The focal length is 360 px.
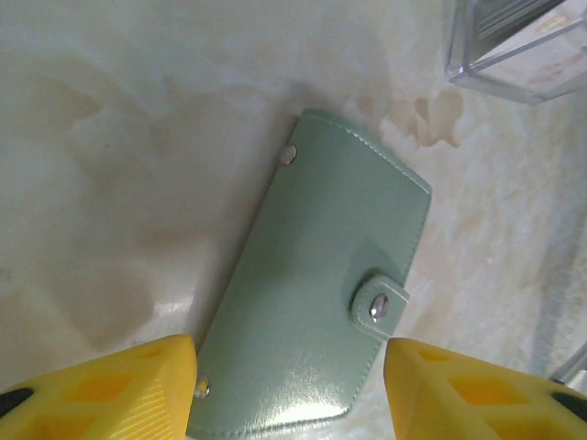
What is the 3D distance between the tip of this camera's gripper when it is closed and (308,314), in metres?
0.025

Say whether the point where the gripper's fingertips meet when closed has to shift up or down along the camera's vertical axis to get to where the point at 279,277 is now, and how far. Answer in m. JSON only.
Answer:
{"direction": "up", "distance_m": 0.018}

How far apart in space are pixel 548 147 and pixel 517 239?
70mm

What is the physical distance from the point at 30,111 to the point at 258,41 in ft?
0.196

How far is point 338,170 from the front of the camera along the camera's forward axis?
11.0 centimetres

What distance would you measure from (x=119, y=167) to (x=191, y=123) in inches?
0.85

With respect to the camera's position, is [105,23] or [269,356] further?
[269,356]

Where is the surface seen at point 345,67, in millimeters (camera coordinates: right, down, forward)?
(20, -53, 123)

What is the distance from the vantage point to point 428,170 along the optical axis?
0.170 metres

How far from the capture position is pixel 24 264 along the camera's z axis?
0.263ft

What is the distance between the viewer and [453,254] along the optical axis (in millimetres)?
208

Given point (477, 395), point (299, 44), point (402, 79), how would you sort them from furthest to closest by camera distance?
point (402, 79) > point (299, 44) > point (477, 395)

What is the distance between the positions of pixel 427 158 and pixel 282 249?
0.097 m

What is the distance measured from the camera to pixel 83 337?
0.092m

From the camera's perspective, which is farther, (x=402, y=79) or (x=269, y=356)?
(x=402, y=79)

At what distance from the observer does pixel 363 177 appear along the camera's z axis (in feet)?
0.387

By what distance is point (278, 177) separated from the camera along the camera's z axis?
0.360 ft

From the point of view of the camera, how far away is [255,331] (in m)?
0.110

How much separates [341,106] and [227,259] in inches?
2.61

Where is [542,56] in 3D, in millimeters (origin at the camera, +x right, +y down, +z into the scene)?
(114, -74, 159)

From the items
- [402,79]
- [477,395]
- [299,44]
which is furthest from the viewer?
[402,79]

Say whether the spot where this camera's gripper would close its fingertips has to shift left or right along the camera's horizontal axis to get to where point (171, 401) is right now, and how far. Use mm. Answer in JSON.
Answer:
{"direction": "left", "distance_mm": 26}

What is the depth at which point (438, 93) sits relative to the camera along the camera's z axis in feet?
0.526

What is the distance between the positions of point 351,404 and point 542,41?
171 millimetres

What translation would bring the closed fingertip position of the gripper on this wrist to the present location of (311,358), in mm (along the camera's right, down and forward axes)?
(7, 13, 31)

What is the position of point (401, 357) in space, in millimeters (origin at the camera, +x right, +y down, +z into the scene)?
(26, 30, 82)

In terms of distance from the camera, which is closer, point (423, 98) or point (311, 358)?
point (311, 358)
